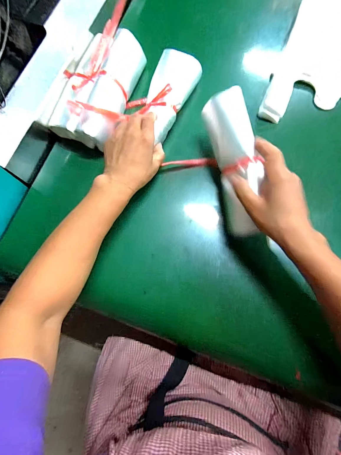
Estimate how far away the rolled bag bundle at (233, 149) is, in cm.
31.8
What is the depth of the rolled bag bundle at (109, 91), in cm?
38.1
